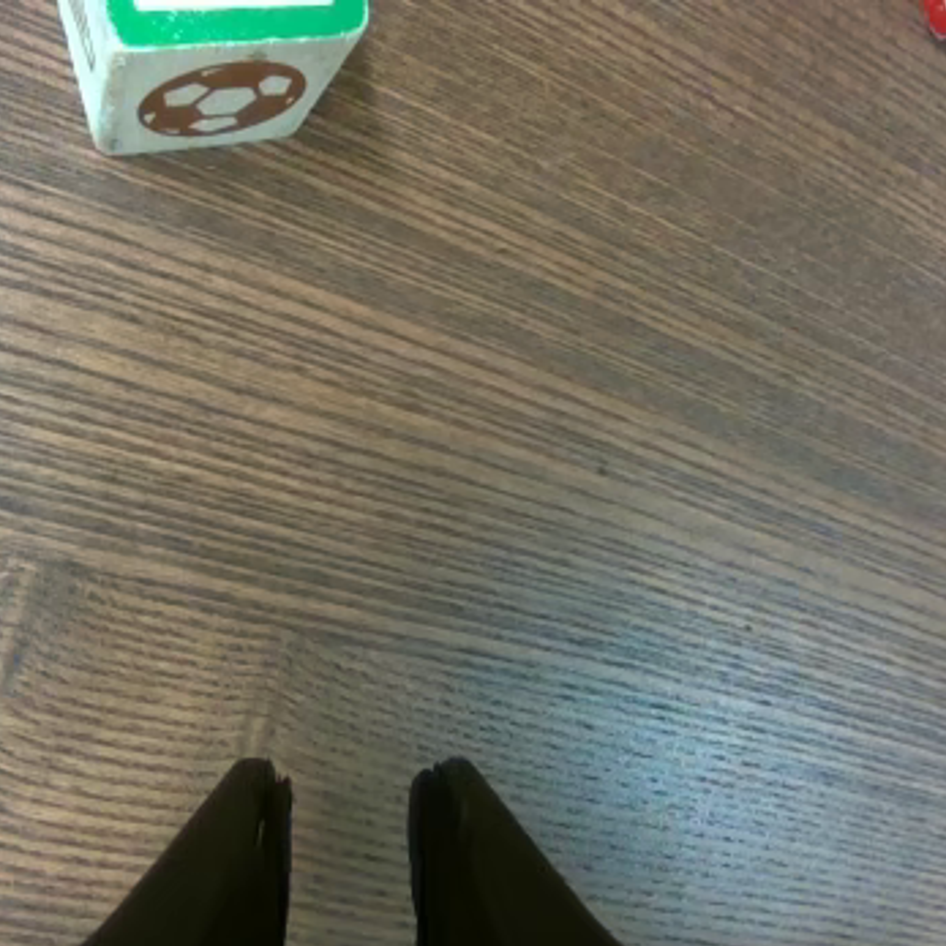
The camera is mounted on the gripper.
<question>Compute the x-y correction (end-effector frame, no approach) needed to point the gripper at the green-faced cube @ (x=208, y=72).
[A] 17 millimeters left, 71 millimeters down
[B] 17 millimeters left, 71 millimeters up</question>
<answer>[B]</answer>
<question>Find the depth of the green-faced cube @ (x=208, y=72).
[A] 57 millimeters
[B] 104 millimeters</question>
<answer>[B]</answer>
